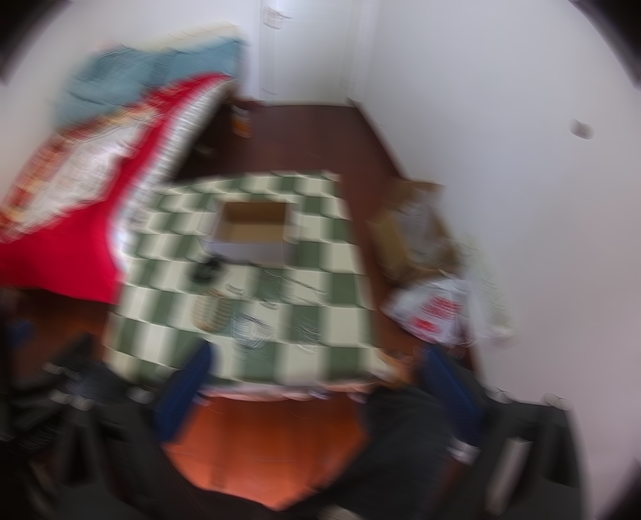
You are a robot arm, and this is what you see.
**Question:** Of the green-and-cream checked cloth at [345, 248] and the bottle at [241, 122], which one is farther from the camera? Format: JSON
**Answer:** {"answer": "bottle"}

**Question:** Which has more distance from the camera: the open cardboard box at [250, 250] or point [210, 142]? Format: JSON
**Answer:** {"answer": "point [210, 142]"}

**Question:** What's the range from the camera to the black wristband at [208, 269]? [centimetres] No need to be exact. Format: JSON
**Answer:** {"answer_cm": 51}

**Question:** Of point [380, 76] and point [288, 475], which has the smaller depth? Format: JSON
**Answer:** {"answer": "point [288, 475]"}

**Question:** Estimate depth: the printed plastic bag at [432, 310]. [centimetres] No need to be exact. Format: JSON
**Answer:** {"answer_cm": 80}

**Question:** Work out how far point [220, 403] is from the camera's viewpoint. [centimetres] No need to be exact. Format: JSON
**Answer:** {"answer_cm": 73}

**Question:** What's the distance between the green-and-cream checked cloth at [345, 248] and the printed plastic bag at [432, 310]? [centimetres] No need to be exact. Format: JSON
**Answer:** {"answer_cm": 45}

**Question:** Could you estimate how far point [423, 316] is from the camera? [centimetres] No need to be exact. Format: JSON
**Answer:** {"answer_cm": 83}

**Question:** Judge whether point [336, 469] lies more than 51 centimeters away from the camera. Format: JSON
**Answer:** {"answer": true}

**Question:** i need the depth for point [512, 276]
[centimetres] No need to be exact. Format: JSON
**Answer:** {"answer_cm": 63}

